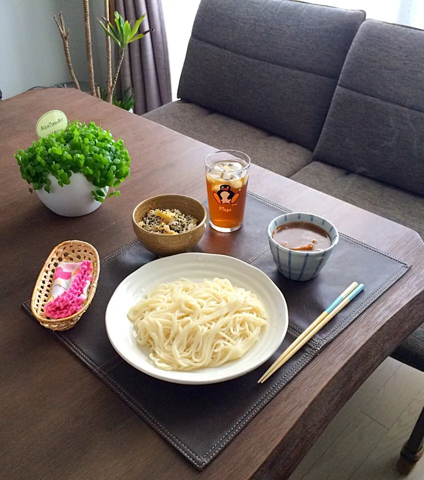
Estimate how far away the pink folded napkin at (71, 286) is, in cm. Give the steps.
Edges: (77, 262), (61, 318)
Actual size: about 10.5 cm
Apparent size = sqrt((77 - 61)^2 + (318 - 262)^2) = 58 px
Focal length: about 480 px
Distance from the camera = focal length * actual size / apparent size = 480 * 10.5 / 58 = 86.9 cm
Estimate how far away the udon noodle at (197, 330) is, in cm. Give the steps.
Edges: (127, 316), (267, 317)
Actual size: about 22.4 cm
Apparent size = sqrt((267 - 127)^2 + (317 - 316)^2) = 140 px
Distance from the camera = focal length * actual size / apparent size = 480 * 22.4 / 140 = 76.8 cm
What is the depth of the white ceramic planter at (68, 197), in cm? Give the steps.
Edges: (35, 190), (95, 190)
Actual size: about 13.2 cm
Apparent size = 95 - 35 = 60 px
Distance from the camera = focal length * actual size / apparent size = 480 * 13.2 / 60 = 105.6 cm
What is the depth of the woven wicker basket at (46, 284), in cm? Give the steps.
Edges: (83, 241), (48, 329)
Actual size: about 17.7 cm
Apparent size = sqrt((83 - 48)^2 + (329 - 241)^2) = 95 px
Distance from the camera = focal length * actual size / apparent size = 480 * 17.7 / 95 = 89.4 cm
